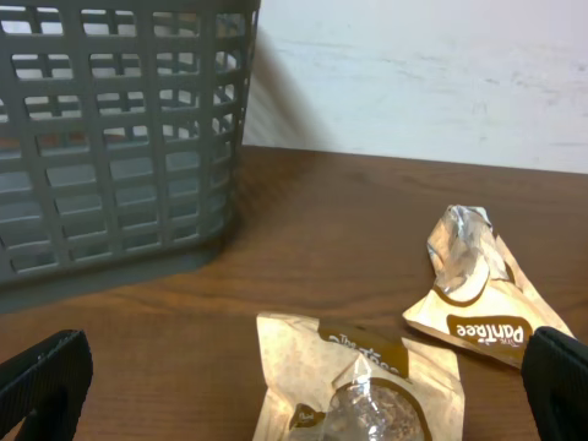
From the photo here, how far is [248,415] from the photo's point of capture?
0.850 feet

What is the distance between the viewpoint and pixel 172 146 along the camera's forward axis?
0.279 m

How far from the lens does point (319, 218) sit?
463 millimetres

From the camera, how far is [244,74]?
281mm

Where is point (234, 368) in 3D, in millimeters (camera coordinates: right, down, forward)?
(-42, 106, 288)

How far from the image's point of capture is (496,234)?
420 mm

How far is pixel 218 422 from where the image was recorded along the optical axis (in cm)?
25.5

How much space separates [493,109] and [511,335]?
0.402m

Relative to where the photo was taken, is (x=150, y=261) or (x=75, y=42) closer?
(x=75, y=42)

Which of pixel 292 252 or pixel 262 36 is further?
pixel 262 36

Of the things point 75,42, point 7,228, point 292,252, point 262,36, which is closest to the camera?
point 75,42

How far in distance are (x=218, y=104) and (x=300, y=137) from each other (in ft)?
1.146

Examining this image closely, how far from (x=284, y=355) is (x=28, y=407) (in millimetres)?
197

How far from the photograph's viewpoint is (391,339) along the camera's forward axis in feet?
0.992

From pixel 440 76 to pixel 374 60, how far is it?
0.099 m

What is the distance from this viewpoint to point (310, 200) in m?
0.498

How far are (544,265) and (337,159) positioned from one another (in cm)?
31.3

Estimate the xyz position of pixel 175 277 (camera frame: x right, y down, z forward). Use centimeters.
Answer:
(-10.6, 5.1, 36.4)

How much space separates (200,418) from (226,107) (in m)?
0.210

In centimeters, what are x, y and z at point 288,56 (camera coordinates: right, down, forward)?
(-0.7, -23.0, 55.7)

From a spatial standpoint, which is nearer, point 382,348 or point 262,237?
point 382,348

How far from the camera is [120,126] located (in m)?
0.257

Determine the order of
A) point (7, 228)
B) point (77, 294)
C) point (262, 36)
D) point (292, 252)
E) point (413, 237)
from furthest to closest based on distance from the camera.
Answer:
point (262, 36) → point (413, 237) → point (292, 252) → point (77, 294) → point (7, 228)
